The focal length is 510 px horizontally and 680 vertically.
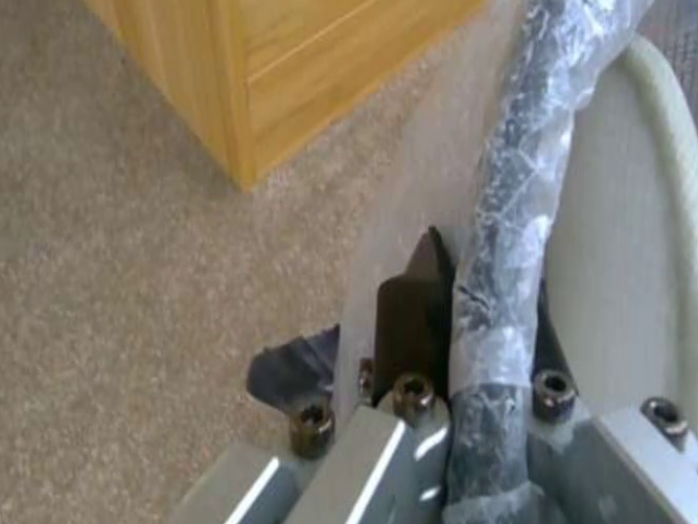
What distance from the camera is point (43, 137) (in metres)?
0.511

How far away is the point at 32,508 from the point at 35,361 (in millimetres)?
86

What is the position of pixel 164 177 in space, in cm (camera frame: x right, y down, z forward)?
(-17.0, -5.9, 49.8)

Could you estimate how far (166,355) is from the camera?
0.415 metres

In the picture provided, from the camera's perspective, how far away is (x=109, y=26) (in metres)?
0.582

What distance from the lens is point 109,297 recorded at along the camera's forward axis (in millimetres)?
436

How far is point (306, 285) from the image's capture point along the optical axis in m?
0.451

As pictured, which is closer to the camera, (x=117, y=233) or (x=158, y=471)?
(x=158, y=471)

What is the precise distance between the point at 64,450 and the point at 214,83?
237 millimetres

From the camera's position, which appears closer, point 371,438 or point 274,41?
point 371,438

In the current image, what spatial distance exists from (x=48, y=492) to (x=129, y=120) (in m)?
0.275

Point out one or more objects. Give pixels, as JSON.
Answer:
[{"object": "white slipper", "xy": [634, 248]}]

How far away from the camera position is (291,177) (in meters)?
0.507

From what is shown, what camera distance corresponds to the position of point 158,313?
431 mm

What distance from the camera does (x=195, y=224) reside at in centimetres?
47.5

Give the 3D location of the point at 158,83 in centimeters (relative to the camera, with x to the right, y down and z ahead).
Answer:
(-19.1, -13.6, 54.2)

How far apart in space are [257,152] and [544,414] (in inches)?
16.47

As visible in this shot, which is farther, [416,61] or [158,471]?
[416,61]
